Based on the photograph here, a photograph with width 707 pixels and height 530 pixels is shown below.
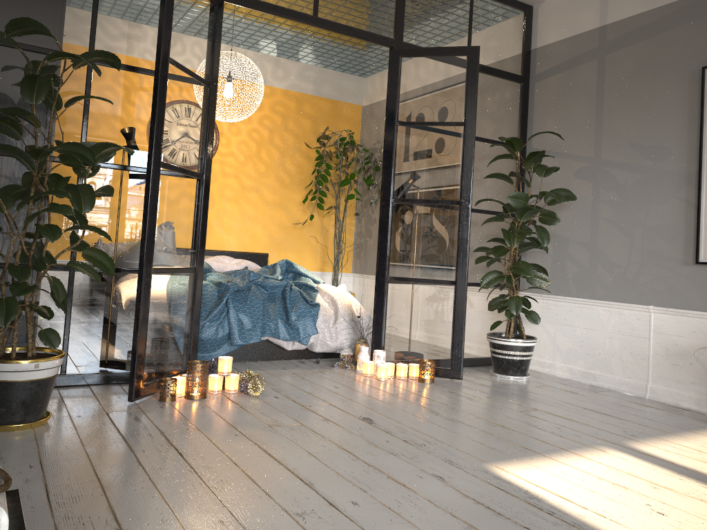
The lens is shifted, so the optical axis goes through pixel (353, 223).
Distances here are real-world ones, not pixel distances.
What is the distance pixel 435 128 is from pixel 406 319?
136 cm

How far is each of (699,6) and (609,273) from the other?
1835mm

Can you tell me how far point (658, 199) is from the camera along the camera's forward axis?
4045mm

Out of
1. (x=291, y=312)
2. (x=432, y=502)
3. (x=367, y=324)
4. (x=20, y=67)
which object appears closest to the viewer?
(x=432, y=502)

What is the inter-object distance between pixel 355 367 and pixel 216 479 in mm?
2347

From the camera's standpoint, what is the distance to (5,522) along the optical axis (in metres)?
0.91

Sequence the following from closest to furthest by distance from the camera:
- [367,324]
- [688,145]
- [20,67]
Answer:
1. [20,67]
2. [688,145]
3. [367,324]

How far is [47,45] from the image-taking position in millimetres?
3265

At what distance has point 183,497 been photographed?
1.94 m

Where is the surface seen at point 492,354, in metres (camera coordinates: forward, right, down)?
(4.41, 1.00, 0.95)

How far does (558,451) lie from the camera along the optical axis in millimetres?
2684

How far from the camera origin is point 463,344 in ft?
13.6

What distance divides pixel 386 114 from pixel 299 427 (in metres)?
2.39

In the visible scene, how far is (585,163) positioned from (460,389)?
1958 millimetres

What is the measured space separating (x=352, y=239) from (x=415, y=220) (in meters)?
3.06

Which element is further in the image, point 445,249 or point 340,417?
point 445,249

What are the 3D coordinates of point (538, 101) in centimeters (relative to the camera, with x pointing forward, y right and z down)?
(501, 152, -100)

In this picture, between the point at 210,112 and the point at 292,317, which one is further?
the point at 292,317

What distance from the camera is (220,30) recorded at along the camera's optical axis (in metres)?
3.74

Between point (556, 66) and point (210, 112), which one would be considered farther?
point (556, 66)

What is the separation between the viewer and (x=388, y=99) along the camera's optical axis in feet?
14.4

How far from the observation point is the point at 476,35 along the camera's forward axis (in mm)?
4835

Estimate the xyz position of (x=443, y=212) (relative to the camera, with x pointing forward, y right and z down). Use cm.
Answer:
(425, 63, -8)
